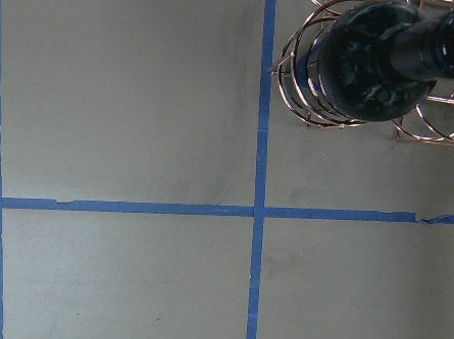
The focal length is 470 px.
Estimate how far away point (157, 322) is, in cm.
45.8
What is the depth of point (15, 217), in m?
0.437
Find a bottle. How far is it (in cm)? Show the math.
Pixel: (375, 62)
Opposite edges: (370, 1), (423, 97)
Apparent size = √((423 − 370)² + (97 − 1)²) = 110 px
Actual size ≈ 6.3 cm
Depth = focal length × actual size ÷ apparent size = 470 × 6.3 ÷ 110 = 26.9 cm
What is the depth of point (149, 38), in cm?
42.1
